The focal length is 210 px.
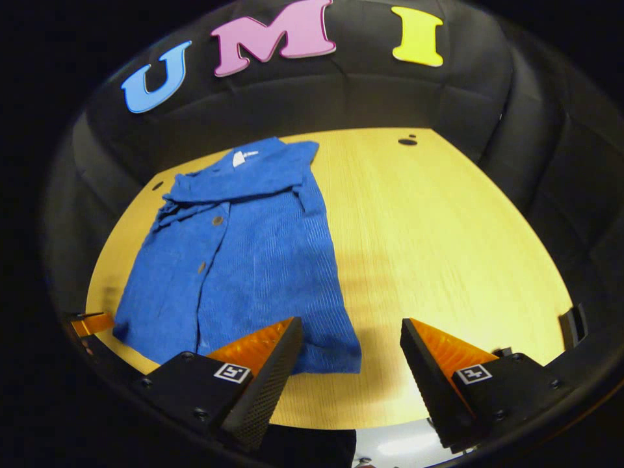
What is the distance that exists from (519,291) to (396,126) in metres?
0.649

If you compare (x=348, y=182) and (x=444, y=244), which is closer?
(x=444, y=244)

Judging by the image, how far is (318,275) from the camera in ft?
0.800

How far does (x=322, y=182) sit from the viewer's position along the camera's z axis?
39.2cm

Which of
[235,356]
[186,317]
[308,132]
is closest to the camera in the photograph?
[235,356]

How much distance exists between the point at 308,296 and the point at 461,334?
18.5 cm

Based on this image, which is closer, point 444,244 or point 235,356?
point 235,356

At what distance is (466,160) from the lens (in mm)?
387

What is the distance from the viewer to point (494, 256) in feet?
0.678

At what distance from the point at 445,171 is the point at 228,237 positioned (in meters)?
0.454

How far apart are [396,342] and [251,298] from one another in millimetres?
177

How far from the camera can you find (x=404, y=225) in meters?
0.281

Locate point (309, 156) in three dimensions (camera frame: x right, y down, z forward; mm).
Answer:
(-13, -207, 461)

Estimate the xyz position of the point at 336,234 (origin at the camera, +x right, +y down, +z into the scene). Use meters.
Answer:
(0.035, 0.001, 0.295)

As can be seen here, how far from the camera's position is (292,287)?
0.238 meters

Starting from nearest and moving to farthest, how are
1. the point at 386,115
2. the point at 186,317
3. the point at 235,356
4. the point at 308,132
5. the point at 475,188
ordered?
the point at 235,356 → the point at 186,317 → the point at 475,188 → the point at 386,115 → the point at 308,132

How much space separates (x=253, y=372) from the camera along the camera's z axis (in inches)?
2.96

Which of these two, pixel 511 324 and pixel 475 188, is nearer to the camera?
pixel 511 324

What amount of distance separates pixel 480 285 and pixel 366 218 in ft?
0.654

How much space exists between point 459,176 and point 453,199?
0.107m

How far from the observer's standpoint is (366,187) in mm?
358

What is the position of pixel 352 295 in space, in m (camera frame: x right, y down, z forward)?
(0.045, 0.081, 0.226)

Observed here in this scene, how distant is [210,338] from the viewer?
20.1cm
